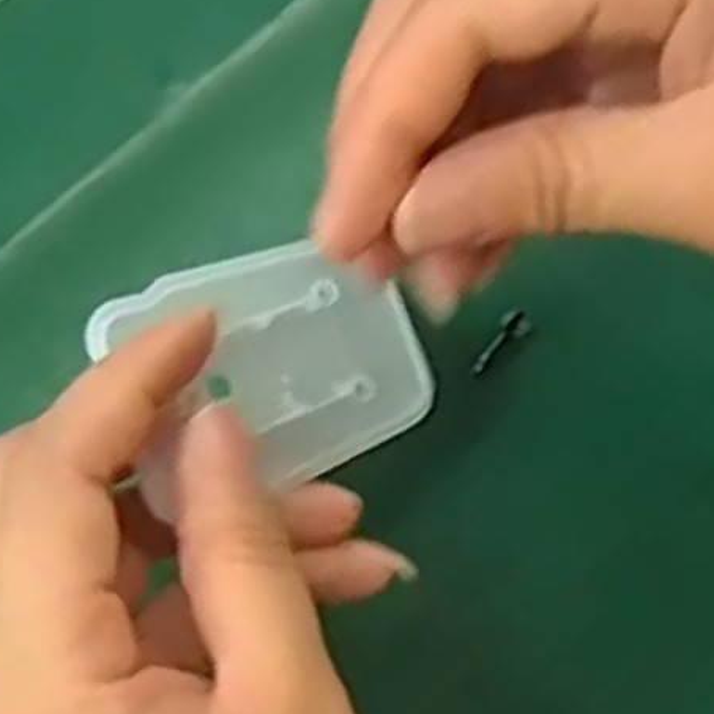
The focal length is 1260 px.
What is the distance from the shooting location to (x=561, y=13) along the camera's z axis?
0.193 metres

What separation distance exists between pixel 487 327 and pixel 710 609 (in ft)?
0.292

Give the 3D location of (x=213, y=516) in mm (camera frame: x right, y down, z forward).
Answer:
(-24, 27, 213)

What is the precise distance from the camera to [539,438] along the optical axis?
310mm

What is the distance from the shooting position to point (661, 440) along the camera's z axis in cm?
31.1

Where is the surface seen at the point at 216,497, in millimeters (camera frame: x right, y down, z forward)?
(-24, 24, 215)

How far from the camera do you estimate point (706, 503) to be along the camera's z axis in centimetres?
31.3

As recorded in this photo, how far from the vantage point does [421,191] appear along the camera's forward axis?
0.209 meters

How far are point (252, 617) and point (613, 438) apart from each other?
0.135 m

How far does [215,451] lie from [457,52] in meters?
0.079

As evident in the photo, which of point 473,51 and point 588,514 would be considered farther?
point 588,514

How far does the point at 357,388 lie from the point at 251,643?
0.069 metres

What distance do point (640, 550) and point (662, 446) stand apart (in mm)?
26

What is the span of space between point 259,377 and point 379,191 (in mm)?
56

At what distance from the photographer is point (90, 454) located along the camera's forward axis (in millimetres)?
202

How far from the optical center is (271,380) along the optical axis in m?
0.246

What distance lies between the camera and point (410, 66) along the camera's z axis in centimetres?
19.7

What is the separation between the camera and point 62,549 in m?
0.193

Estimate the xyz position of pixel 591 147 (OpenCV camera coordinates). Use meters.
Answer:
(0.038, -0.034, 0.206)
